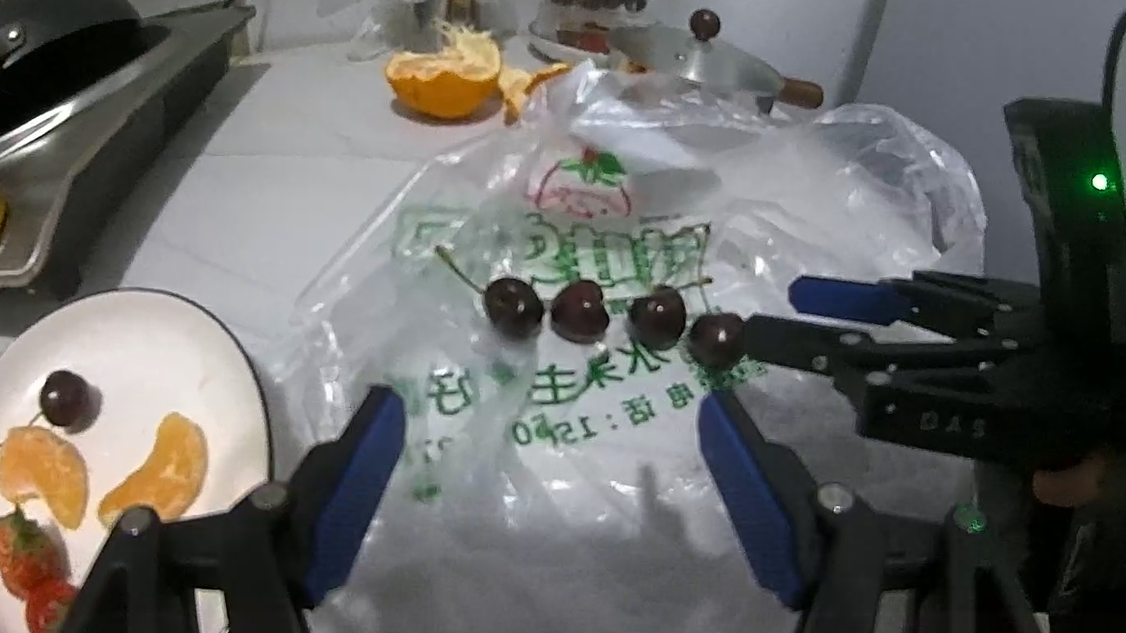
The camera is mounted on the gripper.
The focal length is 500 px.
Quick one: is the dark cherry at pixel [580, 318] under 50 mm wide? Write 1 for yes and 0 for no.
1
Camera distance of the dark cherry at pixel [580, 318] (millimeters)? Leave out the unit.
223
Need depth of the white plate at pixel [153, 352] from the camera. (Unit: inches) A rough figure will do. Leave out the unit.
7
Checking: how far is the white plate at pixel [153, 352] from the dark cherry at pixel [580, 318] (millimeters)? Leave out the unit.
197
